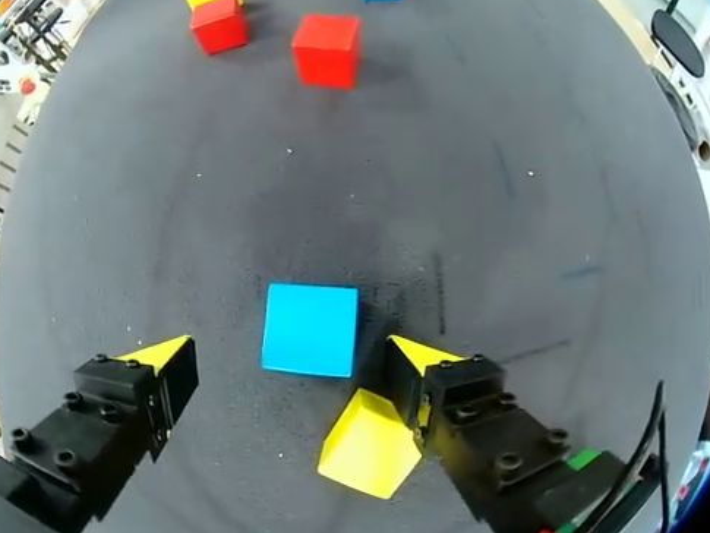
Depth estimate for the lone blue cube at (311,330), please. [centimeters] A rough figure will do. Digits only.
=> 10
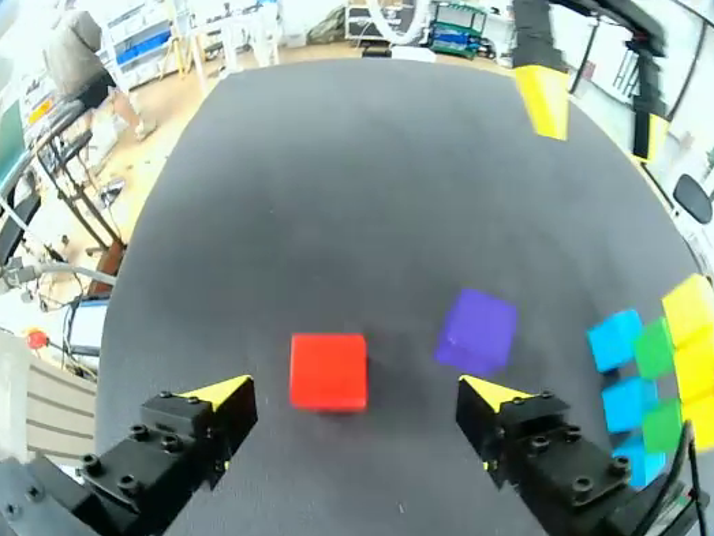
Depth estimate for the spot at pixel (511,303), please. [centimeters] A rough figure will do. Digits only.
=> 16
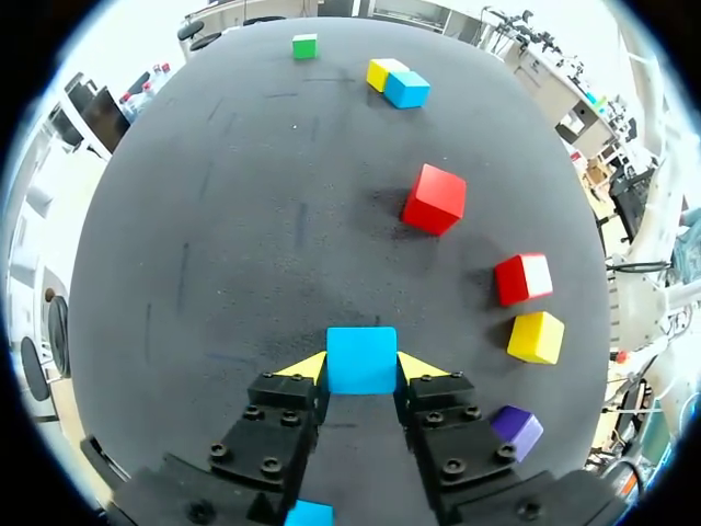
Depth estimate for the spot at pixel (477,113), please. [centimeters] A rough figure will do. Digits only.
=> 20
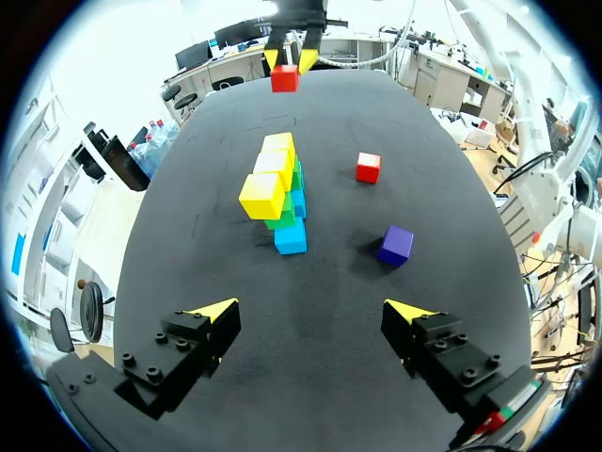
Depth estimate for the loose red cube at (367,167), please. [centimeters] A rough figure will do. Digits only.
=> 24
